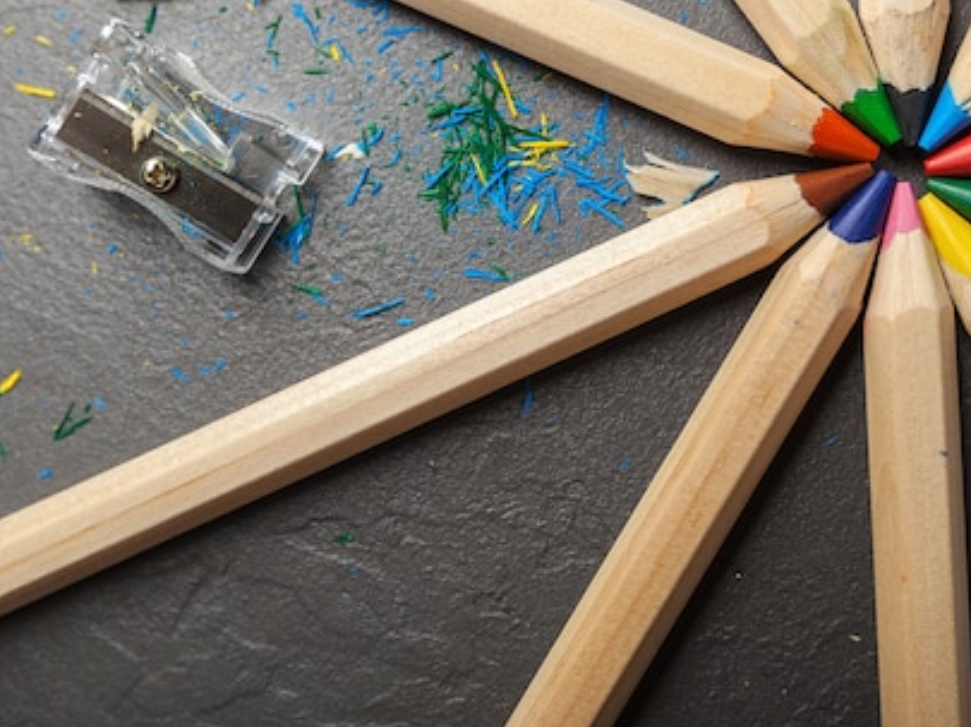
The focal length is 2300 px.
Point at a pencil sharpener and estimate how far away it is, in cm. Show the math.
Pixel: (176, 147)
Opposite edges: (73, 85), (281, 212)
Size in the image = √((281 - 73)² + (212 - 85)²) = 244 px
Physical size ≈ 2.4 cm
Depth = focal length · physical size / size in the image = 2300 · 2.4 / 244 = 22.6 cm
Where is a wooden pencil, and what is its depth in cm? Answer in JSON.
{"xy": [344, 411], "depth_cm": 21.7}
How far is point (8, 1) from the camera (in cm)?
22.9
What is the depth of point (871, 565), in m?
0.22
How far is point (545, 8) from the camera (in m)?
0.22
